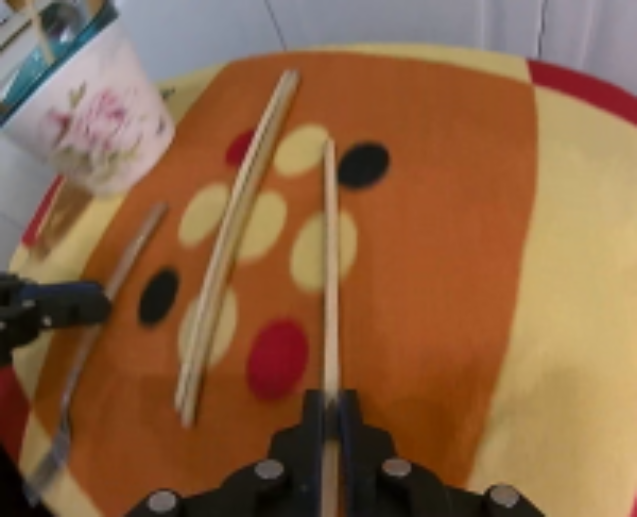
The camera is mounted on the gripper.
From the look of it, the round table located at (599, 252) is 127 millimetres from the camera.
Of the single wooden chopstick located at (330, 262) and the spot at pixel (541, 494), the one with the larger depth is the single wooden chopstick located at (330, 262).
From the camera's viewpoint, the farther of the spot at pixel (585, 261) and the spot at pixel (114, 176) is the spot at pixel (114, 176).
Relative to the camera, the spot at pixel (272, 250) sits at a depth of 174 millimetres.
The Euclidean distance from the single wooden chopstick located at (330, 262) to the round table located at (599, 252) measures 135 millimetres.
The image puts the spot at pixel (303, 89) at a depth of 241 millimetres.
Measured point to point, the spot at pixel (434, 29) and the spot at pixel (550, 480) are 593 millimetres apart.
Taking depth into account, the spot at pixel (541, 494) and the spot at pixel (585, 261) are 106 millimetres apart.
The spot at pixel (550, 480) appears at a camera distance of 89 millimetres.
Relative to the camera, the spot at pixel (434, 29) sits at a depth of 448 millimetres.
